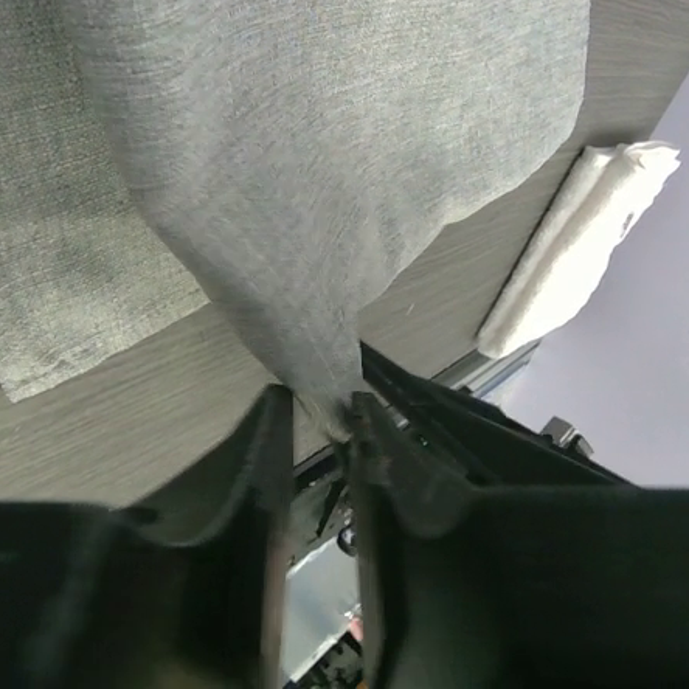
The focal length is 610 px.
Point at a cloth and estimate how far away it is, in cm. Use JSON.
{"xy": [609, 188], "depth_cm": 42.7}
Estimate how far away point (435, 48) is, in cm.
20.7
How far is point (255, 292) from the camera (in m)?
0.13
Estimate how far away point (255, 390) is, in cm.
26.9
